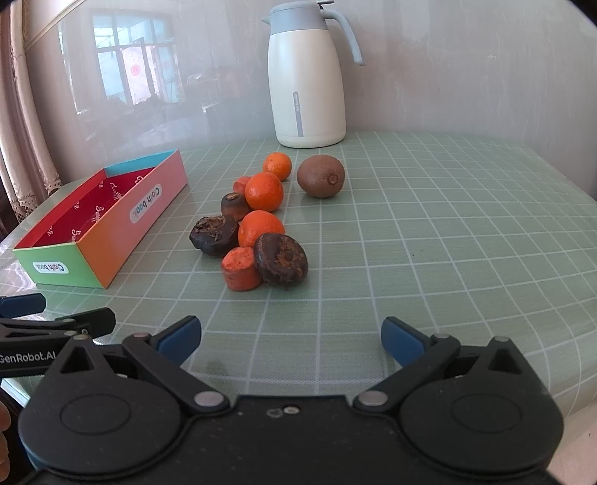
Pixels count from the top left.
If you start at the grey lid and move toward the kiwi in the picture, do you go down or up?
=> Down.
Is the kiwi over 1 inch across? Return a boolean.
=> True
